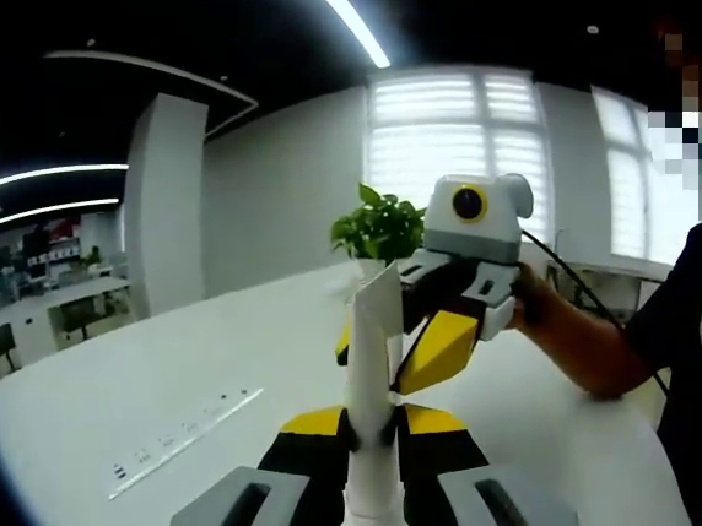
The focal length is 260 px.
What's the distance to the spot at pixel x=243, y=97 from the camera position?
2438 millimetres.
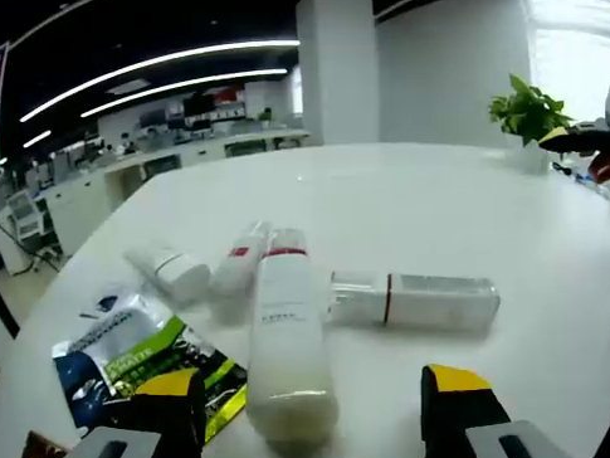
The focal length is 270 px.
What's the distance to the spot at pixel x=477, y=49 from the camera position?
1923 millimetres.
